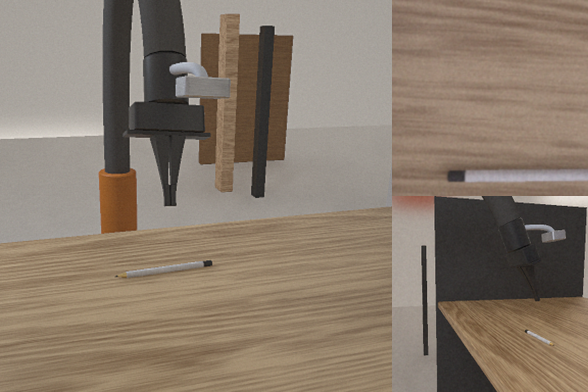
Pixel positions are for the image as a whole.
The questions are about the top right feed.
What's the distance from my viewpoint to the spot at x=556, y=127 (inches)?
That's 9.7 in.
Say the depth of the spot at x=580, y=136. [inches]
9.7 in from the camera.
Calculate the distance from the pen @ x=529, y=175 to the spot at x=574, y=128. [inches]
The distance is about 2.2 in.
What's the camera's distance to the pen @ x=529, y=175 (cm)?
The pen @ x=529, y=175 sits about 23.8 cm away.
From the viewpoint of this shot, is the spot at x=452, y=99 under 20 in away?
Yep.
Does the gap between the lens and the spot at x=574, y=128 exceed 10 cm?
Yep.
